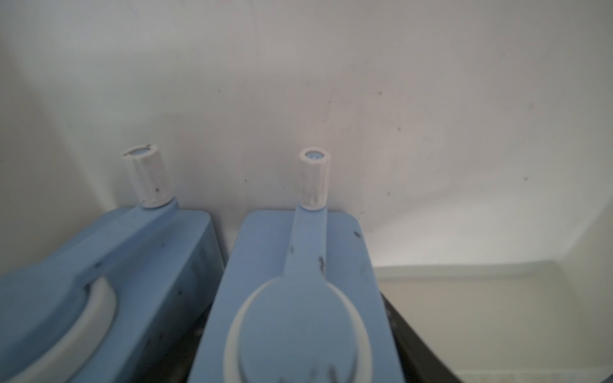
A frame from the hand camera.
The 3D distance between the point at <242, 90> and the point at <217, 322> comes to 71mm.
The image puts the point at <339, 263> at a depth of 76mm.
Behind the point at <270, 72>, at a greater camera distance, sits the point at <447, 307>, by 46mm.
